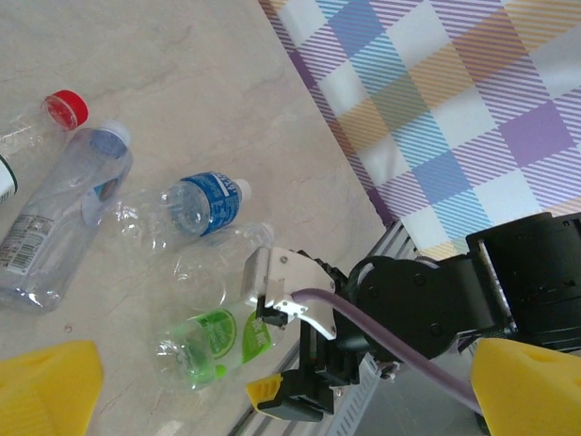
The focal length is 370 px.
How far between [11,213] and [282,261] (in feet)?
0.732

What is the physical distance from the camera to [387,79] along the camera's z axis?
0.742 metres

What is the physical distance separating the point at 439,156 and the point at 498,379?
28.62 inches

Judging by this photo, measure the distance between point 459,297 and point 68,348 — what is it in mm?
178

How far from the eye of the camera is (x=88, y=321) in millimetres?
305

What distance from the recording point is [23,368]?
72 mm

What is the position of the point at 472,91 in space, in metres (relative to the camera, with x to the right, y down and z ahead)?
(0.332, -0.231, 0.679)

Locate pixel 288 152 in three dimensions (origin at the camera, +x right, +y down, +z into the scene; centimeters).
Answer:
(-0.3, -10.9, 61.4)

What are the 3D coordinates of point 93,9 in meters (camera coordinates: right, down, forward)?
(-0.233, -0.246, 0.429)

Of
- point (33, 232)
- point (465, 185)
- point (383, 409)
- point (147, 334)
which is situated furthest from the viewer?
point (465, 185)

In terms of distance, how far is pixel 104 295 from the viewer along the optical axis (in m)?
0.321

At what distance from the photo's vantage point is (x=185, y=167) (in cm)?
44.2

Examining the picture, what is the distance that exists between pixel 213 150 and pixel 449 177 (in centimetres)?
49.9

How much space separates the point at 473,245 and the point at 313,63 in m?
0.657

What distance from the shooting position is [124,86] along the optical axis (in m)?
0.421

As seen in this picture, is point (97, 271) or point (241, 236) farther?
point (241, 236)

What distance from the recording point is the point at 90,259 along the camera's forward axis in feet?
1.064

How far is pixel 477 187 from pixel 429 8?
0.346 m

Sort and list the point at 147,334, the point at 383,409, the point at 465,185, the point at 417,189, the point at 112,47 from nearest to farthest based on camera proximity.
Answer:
the point at 147,334, the point at 112,47, the point at 383,409, the point at 465,185, the point at 417,189

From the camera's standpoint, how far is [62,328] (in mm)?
289

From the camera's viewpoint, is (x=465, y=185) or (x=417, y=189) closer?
(x=465, y=185)

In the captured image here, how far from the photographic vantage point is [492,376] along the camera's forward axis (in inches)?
3.37

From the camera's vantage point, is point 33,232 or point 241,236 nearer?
point 33,232
